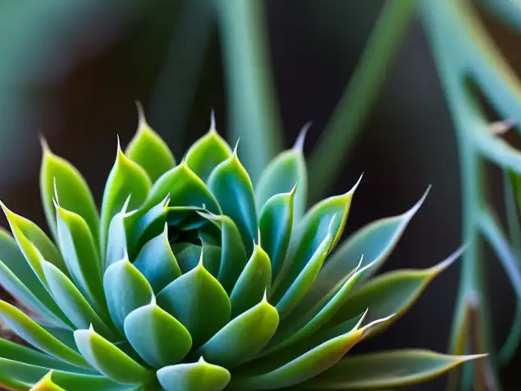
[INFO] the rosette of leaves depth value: 6.7 inches.
